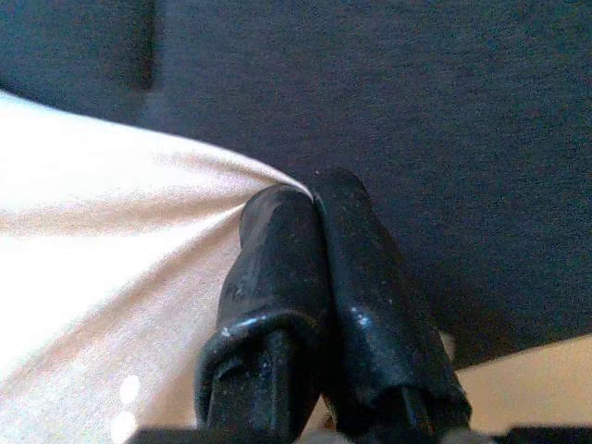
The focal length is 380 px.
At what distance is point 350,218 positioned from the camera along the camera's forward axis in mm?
66

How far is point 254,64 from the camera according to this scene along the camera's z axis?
19.9 cm

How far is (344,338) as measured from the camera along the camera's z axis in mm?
57

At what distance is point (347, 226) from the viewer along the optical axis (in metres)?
0.065

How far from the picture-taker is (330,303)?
0.187ft

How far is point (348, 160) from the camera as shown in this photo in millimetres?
195

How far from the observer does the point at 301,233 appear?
64 millimetres

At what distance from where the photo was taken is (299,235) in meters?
0.063

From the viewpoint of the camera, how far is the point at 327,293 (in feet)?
0.189
